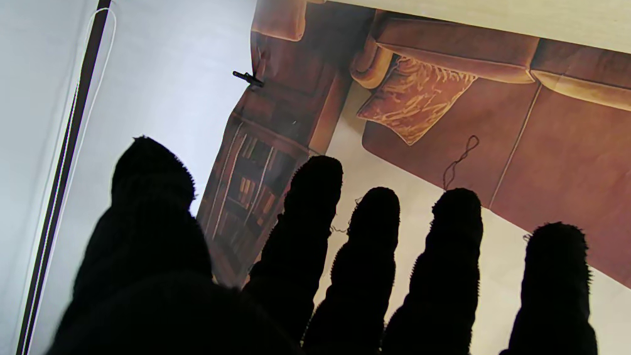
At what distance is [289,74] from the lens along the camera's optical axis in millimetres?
973

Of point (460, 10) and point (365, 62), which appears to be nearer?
point (460, 10)

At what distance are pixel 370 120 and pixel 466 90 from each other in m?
0.25

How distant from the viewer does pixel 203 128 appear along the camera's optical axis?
1.09 metres

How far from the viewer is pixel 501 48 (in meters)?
0.72

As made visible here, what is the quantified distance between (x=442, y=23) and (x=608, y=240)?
0.55m

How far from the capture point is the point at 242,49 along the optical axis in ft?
3.56

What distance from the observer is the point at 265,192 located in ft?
3.28

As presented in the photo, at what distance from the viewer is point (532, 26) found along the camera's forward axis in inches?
20.49

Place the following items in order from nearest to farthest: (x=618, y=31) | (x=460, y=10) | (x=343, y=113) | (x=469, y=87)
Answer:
(x=618, y=31) → (x=460, y=10) → (x=469, y=87) → (x=343, y=113)

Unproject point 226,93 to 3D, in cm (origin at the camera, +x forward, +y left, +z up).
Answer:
(109.4, 28.7, 27.2)

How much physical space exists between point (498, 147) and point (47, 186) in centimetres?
107.8

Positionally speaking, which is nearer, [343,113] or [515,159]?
[515,159]

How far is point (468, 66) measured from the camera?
77.0 cm

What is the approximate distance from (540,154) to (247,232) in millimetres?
757

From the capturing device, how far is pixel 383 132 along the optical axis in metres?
0.91

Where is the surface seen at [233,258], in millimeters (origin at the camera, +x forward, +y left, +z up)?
(1054, 254, -249)

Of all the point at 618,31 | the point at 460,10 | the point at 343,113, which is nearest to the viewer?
the point at 618,31

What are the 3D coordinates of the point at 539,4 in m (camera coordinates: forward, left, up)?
(0.442, -0.284, 0.221)

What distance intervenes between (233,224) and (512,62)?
828 mm

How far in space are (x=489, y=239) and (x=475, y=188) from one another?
10.8cm

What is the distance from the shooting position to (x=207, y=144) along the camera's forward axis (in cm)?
110.8

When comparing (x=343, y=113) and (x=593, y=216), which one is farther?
(x=343, y=113)
